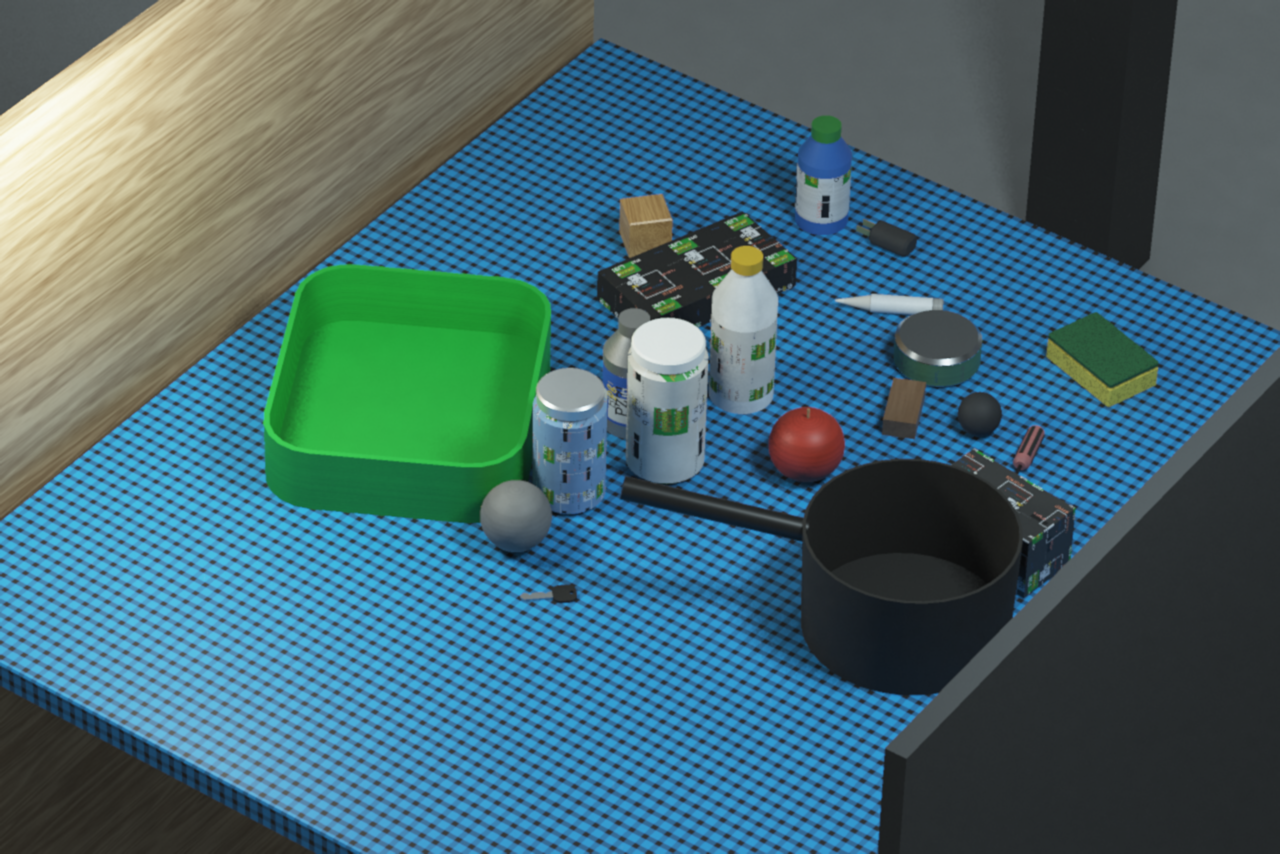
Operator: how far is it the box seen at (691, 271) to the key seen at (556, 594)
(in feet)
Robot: 1.5 ft
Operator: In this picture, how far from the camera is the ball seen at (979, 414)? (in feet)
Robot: 16.1 ft
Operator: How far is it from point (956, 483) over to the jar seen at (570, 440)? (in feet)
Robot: 1.2 ft
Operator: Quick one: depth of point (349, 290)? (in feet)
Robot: 16.5 ft
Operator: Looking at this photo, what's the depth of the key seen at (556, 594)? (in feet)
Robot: 15.6 ft
